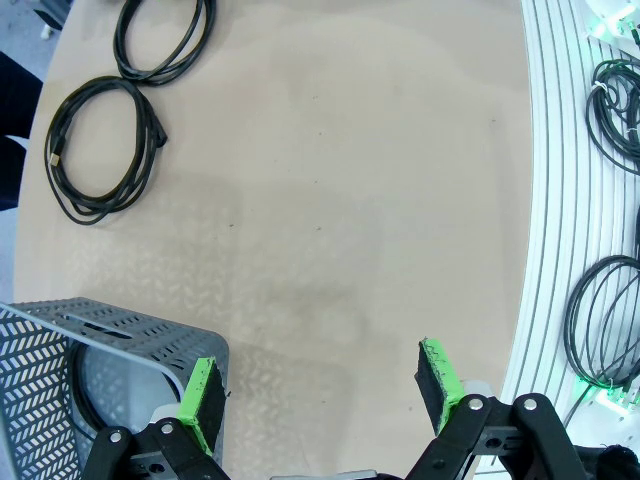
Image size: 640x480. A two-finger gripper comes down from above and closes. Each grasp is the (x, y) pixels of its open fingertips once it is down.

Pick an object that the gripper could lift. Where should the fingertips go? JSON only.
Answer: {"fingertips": [[66, 205], [82, 181]]}

